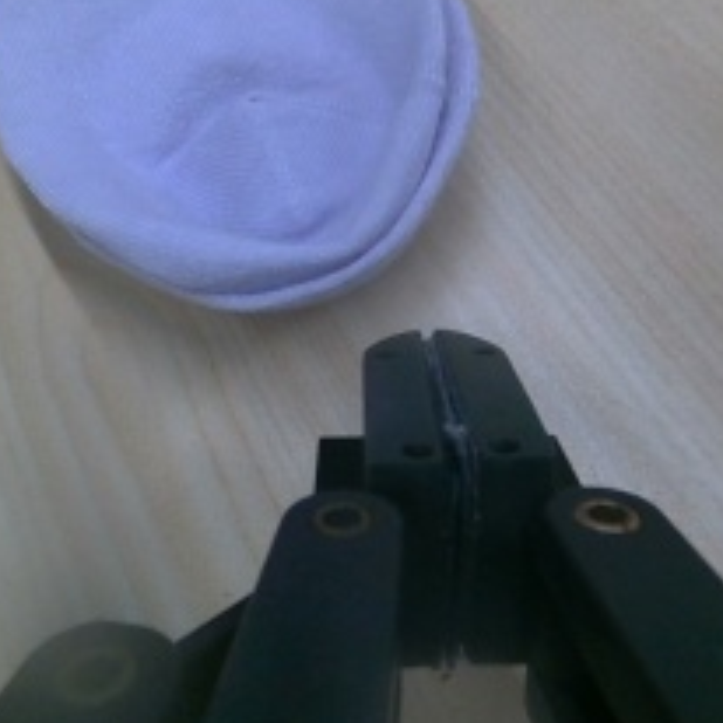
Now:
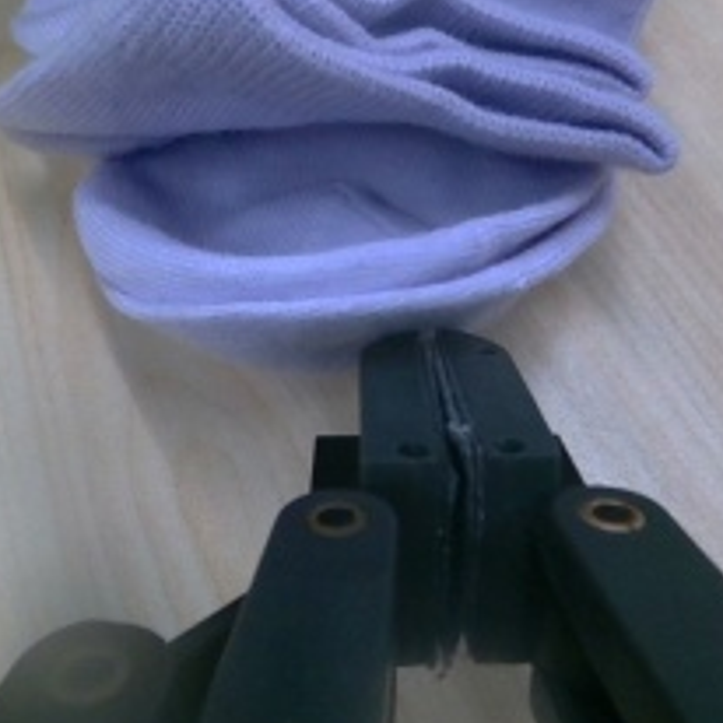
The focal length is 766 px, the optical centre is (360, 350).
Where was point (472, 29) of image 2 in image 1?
moved
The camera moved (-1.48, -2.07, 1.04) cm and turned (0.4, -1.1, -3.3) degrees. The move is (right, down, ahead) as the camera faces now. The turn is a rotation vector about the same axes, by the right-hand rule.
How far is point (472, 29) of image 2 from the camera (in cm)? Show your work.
Same point in image 1: it moved, so can't triangulate
Estimated depth ≈ 9.9 cm
